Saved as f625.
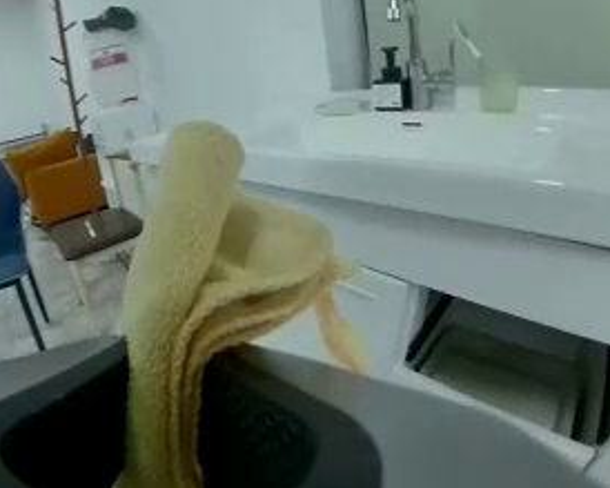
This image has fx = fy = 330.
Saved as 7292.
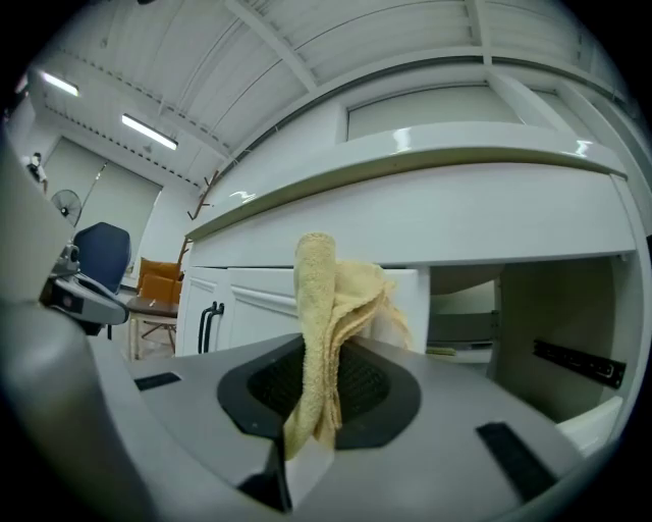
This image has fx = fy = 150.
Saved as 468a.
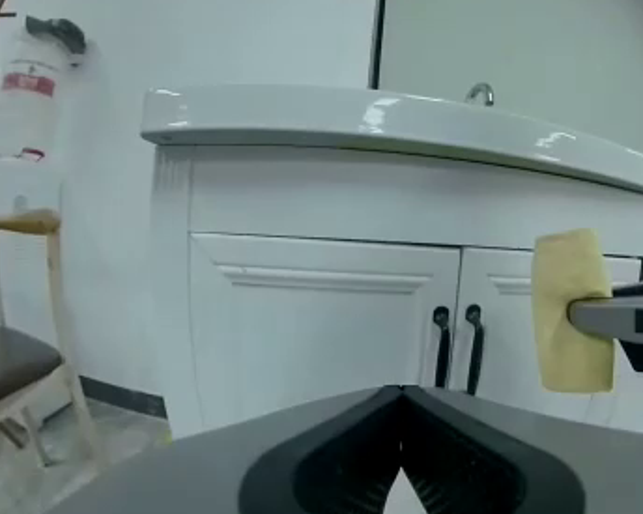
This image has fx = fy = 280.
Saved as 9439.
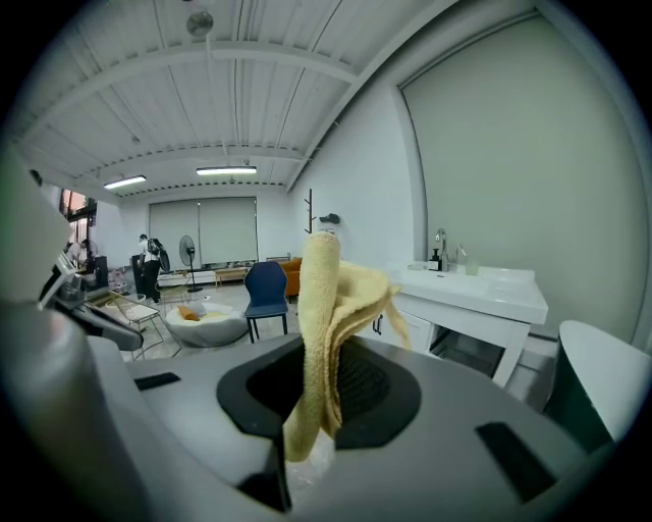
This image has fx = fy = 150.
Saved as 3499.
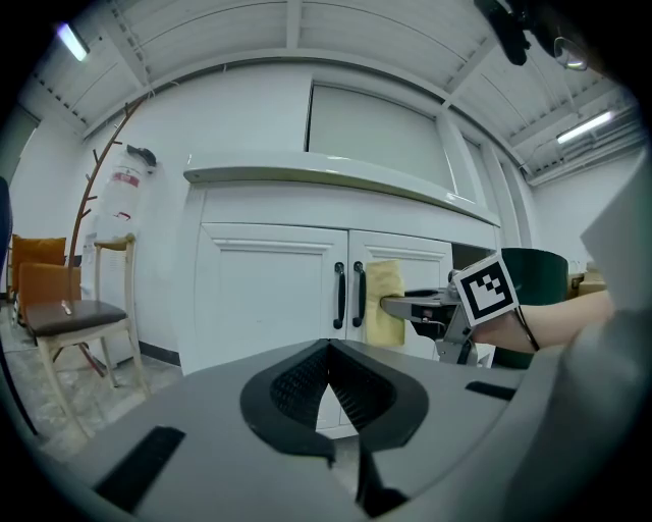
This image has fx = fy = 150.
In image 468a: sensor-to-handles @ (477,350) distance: 26.3 centimeters
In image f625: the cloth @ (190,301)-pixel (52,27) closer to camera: The cloth @ (190,301)
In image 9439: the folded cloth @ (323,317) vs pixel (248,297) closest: The folded cloth @ (323,317)
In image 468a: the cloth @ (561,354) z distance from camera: 18.4 centimeters
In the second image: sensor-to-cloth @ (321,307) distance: 9.2 centimeters
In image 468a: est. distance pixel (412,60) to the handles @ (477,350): 96.7 centimeters
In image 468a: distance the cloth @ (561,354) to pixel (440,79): 95.4 centimeters
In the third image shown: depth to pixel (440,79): 79.9 centimeters
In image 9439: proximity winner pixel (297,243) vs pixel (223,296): Pixel (223,296)
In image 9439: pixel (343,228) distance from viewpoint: 195.1 centimeters
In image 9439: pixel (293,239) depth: 446.4 centimeters
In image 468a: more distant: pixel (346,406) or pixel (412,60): Pixel (412,60)
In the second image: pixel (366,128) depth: 107.3 centimeters
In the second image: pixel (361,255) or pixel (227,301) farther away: Pixel (227,301)
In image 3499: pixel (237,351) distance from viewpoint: 24.0 centimeters
